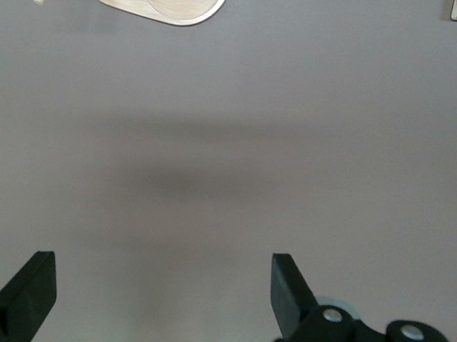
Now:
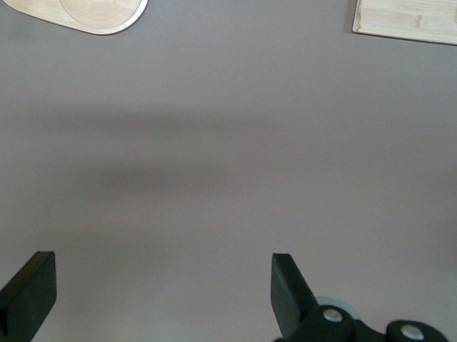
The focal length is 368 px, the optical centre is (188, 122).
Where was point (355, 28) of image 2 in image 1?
[454, 15]
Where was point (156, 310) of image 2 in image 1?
[226, 305]
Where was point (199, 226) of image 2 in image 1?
[273, 222]
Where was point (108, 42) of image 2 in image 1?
[188, 33]
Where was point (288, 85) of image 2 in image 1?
[374, 77]
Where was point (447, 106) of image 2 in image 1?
out of view
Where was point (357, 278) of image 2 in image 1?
[448, 293]
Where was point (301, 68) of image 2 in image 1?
[389, 59]
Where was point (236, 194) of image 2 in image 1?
[313, 191]
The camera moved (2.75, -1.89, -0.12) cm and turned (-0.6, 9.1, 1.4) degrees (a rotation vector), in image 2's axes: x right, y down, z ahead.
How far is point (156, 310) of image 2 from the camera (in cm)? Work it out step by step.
Same point in image 1: (226, 305)
Lens distortion: small
Without the rotation = (226, 305) rotated by (0.6, -9.1, -1.4) degrees = (172, 299)
Disparity in x = 172 - 156 = 16 px
Pixels from centre = 172 - 188 = -16 px
Depth = (focal length * move right - pixels from centre * move ahead) / disparity = (368 * 2.75 - (-16) * (-0.12)) / 16 = (1012 - 1.92) / 16 = 1010.08 / 16 = 63.1 cm
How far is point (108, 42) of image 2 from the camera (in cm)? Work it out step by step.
Same point in image 1: (188, 33)
Lens distortion: small
Without the rotation = (188, 33) rotated by (0.6, -9.1, -1.4) degrees = (127, 28)
Disparity in x = 127 - 108 = 19 px
Pixels from centre = 127 - 188 = -61 px
Depth = (focal length * move right - pixels from centre * move ahead) / disparity = (368 * 2.75 - (-61) * (-0.12)) / 19 = (1012 - 7.32) / 19 = 1004.68 / 19 = 52.9 cm
